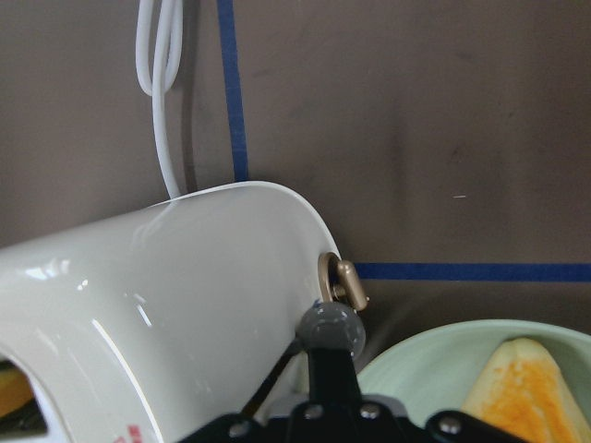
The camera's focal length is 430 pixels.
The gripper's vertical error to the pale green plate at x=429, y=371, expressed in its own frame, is 4 centimeters down.
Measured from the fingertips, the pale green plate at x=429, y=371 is 11 centimeters away.
